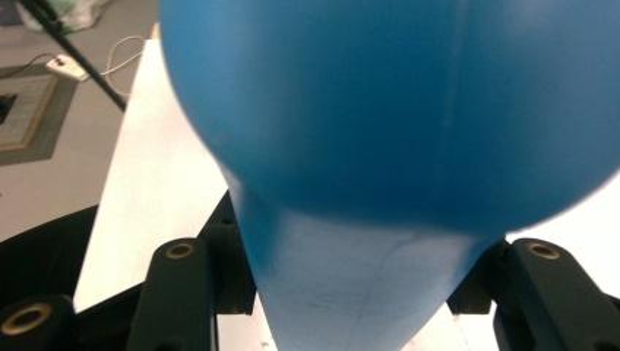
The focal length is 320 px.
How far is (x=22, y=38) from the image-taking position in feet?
5.423

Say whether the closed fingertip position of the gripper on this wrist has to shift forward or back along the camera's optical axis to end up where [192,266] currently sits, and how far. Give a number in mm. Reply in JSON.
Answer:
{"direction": "back", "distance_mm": 47}

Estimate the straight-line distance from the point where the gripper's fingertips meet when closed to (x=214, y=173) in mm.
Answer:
234

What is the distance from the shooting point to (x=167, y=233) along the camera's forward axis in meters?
0.286

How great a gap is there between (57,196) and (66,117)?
1.341ft

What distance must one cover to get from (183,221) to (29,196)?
1190 mm

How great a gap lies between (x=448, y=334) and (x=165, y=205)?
264 mm

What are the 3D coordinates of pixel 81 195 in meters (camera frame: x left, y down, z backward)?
(0.801, 0.071, -1.107)

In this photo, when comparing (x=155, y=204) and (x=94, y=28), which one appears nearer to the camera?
(x=155, y=204)

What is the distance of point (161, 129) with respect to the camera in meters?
0.359

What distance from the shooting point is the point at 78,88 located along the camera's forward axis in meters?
1.432

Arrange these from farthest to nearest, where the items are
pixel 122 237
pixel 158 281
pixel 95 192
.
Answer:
1. pixel 95 192
2. pixel 122 237
3. pixel 158 281

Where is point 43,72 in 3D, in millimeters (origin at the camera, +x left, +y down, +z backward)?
(1256, -484, -1487)

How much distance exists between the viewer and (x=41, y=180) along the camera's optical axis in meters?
1.144

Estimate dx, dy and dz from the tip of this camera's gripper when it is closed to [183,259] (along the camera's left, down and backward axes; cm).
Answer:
(3.6, 1.2, 4.5)

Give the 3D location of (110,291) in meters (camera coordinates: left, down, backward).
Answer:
(0.163, 0.096, -0.259)

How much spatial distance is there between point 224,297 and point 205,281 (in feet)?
0.076

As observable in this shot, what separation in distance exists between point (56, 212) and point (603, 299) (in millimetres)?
1368

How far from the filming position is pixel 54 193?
1114 millimetres

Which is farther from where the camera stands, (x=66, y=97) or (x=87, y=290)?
(x=66, y=97)

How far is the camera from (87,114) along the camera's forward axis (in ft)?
4.373

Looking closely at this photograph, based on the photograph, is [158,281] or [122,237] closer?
[158,281]

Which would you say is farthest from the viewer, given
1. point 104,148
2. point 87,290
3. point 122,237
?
point 104,148

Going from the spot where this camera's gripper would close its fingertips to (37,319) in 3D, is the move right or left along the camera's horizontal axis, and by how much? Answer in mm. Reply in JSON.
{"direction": "left", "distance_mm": 55}

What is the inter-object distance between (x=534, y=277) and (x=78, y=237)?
1.487 ft

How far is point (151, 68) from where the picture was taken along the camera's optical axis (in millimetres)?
424

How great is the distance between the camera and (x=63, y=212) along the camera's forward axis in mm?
1070
